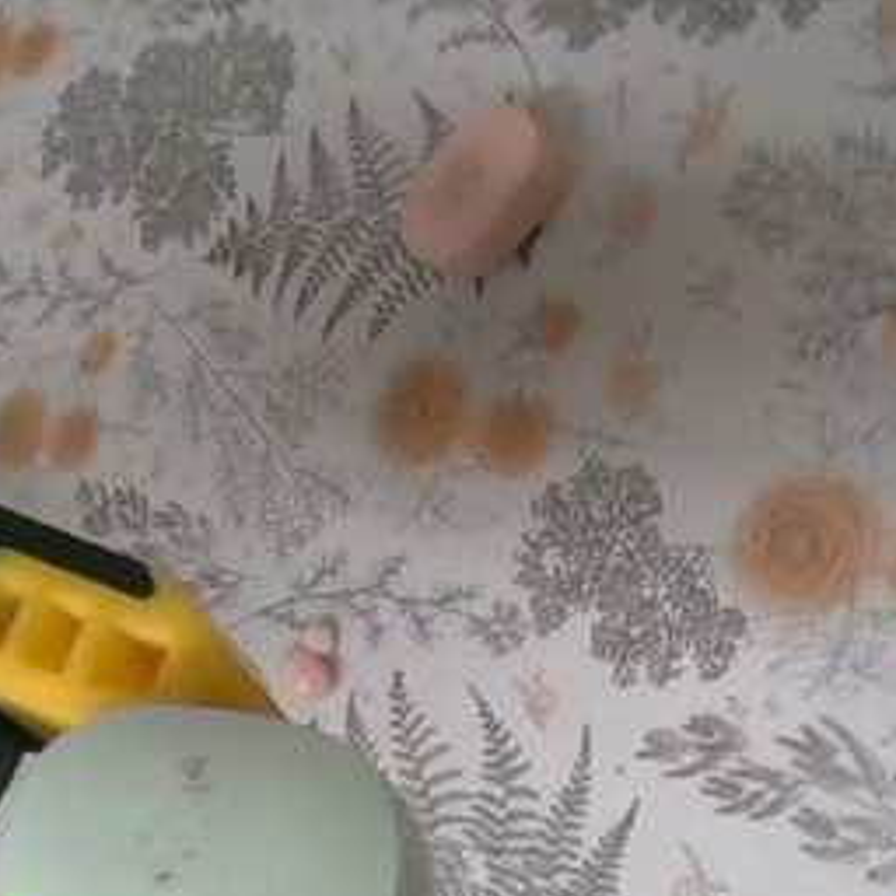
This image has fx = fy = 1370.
**I need to know whether the rounded pink case at [481, 183] is too wide for fingers that open to 10 centimeters. Is it? Format: JSON**
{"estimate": false}

**Along the horizontal axis of the image, is the rounded pink case at [481, 183] left or right of the pale earbud? Format: JSON**
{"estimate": "right"}

**Ignoring left and right, is the rounded pink case at [481, 183] up or down from the pale earbud in the picture? Format: JSON**
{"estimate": "up"}

